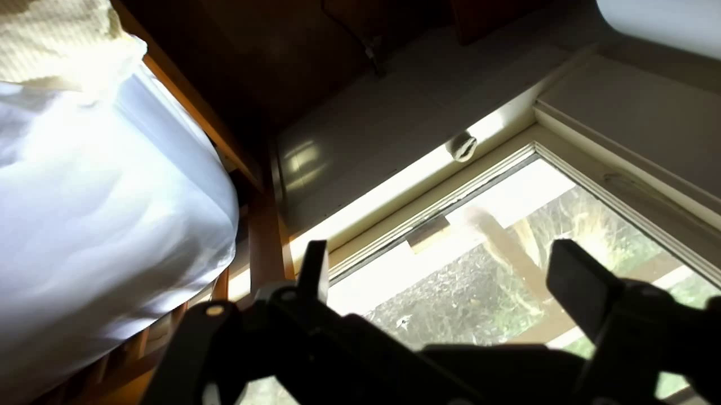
### How much extra depth does the surface at <429, 262> have over the surface at <39, 85>?
(a) 267 mm
(b) 386 mm
(c) 559 mm
b

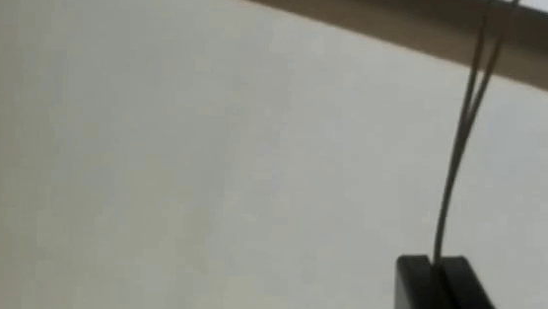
### How much extra depth does the surface at <183, 22> have over the surface at <431, 298>?
(a) 213 mm
(b) 101 mm
b

